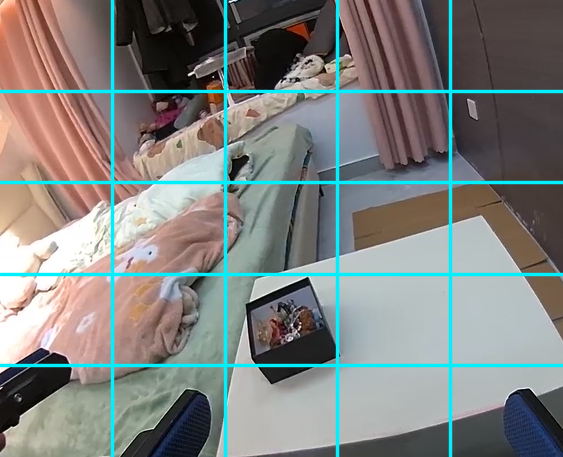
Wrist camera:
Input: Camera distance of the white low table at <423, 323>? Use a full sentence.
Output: The estimated depth of the white low table at <423, 323> from the camera is 0.41 m.
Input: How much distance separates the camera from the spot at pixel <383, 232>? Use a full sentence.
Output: The spot at pixel <383, 232> lies at roughly 1.43 m from the camera.
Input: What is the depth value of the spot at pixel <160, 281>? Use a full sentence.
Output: In this image, the depth of the spot at pixel <160, 281> is roughly 0.68 m.
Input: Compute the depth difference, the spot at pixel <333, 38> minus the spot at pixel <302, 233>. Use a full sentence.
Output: Measured from the camera, the spot at pixel <333, 38> sits behind the spot at pixel <302, 233> by 0.67 m.
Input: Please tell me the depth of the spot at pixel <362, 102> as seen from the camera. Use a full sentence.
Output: Looking through the camera, the spot at pixel <362, 102> is about 1.83 m away.
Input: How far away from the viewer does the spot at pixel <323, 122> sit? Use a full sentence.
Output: Relative to the camera, the spot at pixel <323, 122> sits at a depth of 1.92 m.
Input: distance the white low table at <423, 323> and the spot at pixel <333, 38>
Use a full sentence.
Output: In the real scene, the white low table at <423, 323> and the spot at pixel <333, 38> are separated by 1.92 m, point to point.
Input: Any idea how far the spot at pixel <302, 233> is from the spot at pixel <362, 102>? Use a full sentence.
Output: As the crow flies, the spot at pixel <302, 233> to the spot at pixel <362, 102> is 1.04 m.
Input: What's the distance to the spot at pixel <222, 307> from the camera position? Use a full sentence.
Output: Measured from the camera, the spot at pixel <222, 307> is 0.64 m away.
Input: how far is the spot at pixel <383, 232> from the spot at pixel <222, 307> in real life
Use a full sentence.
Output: The estimated distance from the spot at pixel <383, 232> to the spot at pixel <222, 307> is 0.97 m.
